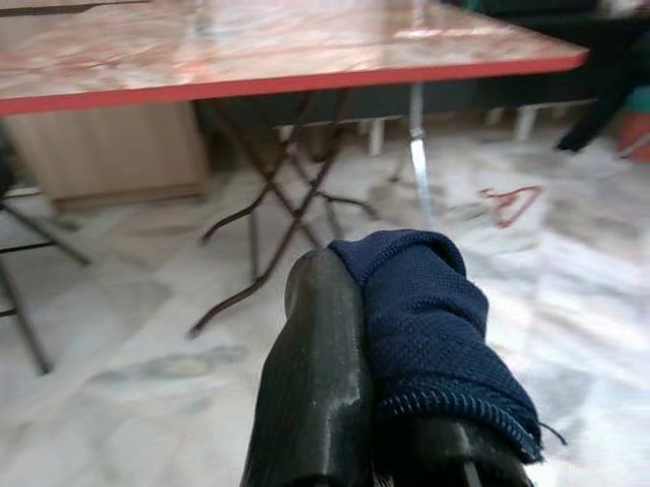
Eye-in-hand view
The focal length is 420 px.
So how much further back is point (626, 323) than the navy cloth near (427, 324), then?
A) 62.6cm
B) 168.3cm
C) 102.6cm
-> C
Of point (588, 379) and point (618, 462), which lies nearer to the camera?
A) point (618, 462)
B) point (588, 379)
-> A
10cm — is point (368, 328) closer than that to the camera?
A) No
B) Yes
-> B
Estimate the distance that separates point (618, 462) and the navy cloth near (427, 324).
A) 104.2cm
B) 189.2cm
-> A
camera to point (333, 155) distance pls
A) 86.7cm
B) 50.6cm
-> A
